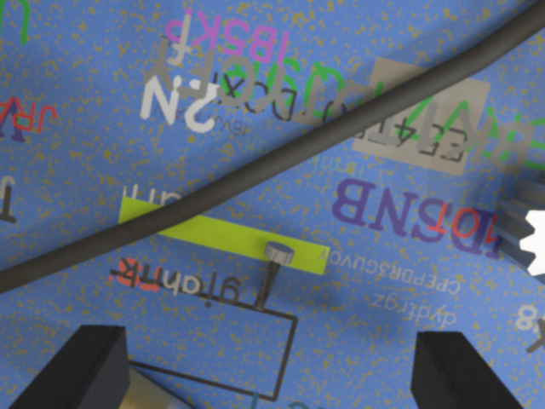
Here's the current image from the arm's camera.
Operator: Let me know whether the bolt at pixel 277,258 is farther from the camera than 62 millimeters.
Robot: yes
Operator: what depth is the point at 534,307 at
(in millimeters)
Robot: about 116 millimeters
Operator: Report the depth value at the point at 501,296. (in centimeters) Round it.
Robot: about 12 centimeters
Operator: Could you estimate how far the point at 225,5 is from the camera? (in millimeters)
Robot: about 109 millimeters
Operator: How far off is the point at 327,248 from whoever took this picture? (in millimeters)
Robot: about 118 millimeters
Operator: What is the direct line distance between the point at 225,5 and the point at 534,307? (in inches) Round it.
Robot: about 4 inches
